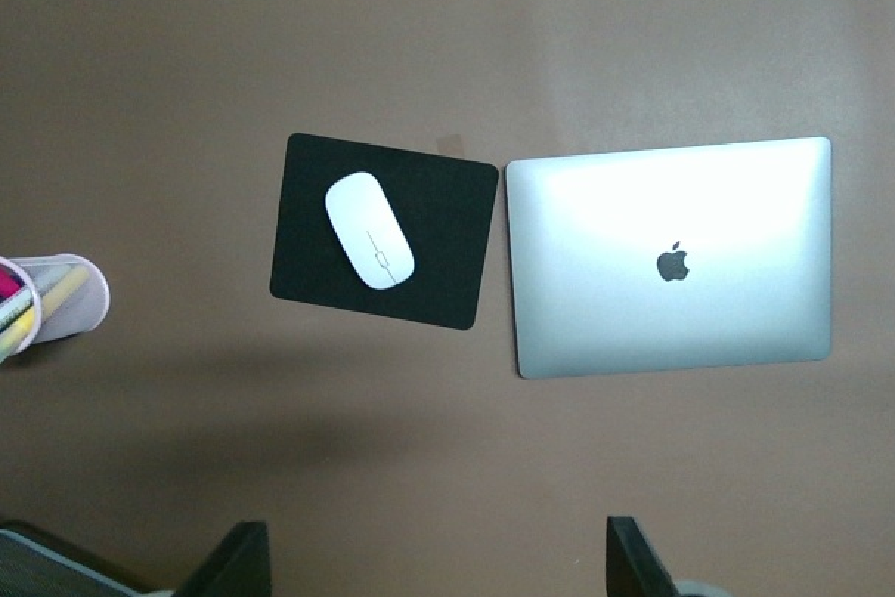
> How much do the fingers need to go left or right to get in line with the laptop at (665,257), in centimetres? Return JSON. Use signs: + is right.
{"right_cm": 18.9}
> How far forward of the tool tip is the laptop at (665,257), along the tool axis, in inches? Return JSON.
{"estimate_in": 15.4}
